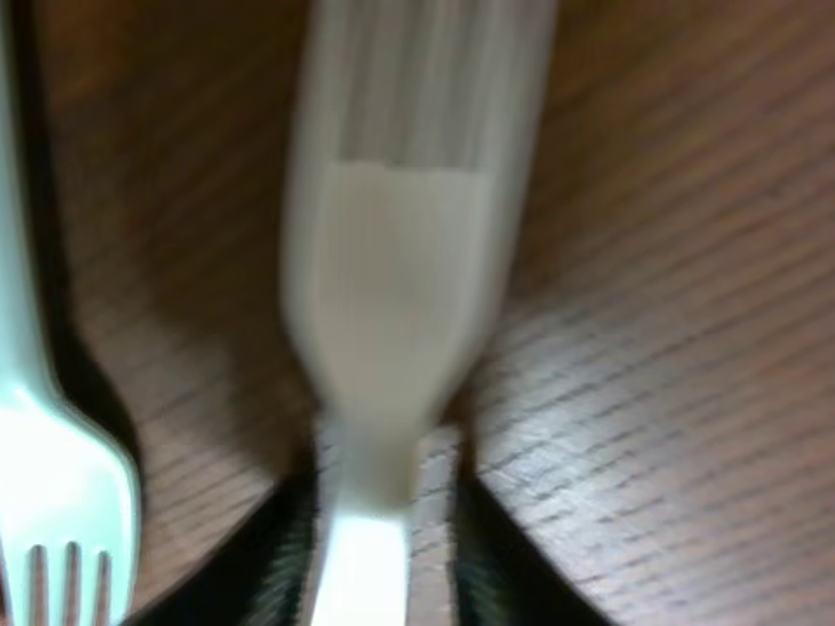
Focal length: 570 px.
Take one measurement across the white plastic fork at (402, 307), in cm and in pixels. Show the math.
Real span ~ 3.0 cm
Opposite edges: (283, 287), (491, 322)
Apparent span = sqrt((491 - 283)**2 + (322 - 287)**2) = 211 px
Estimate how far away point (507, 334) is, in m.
0.08
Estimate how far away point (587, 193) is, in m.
0.07
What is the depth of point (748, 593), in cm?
10.0
